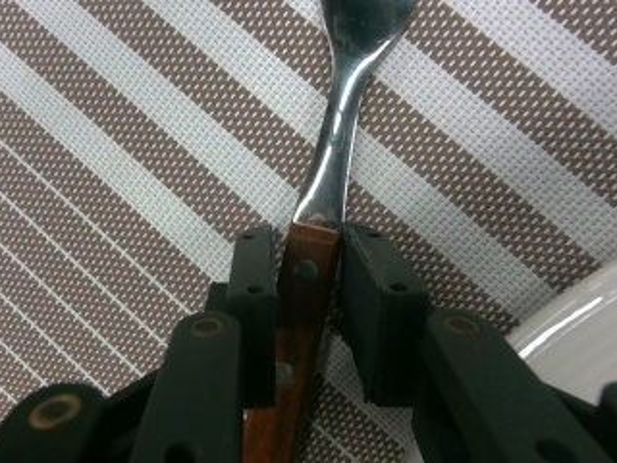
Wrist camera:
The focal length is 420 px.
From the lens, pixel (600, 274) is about 0.08 m away.
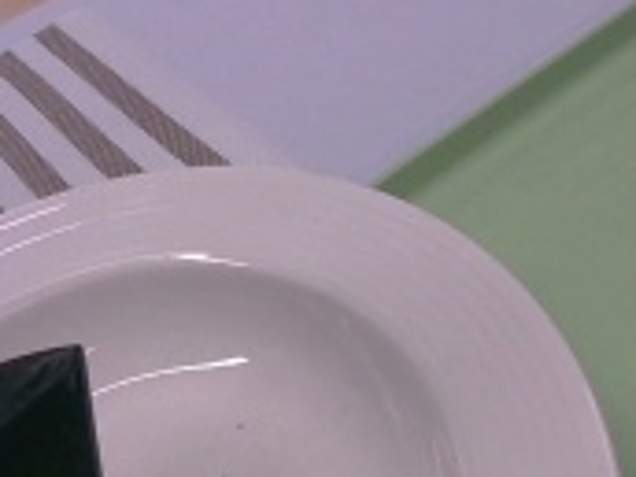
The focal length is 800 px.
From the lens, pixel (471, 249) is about 0.19 m away.
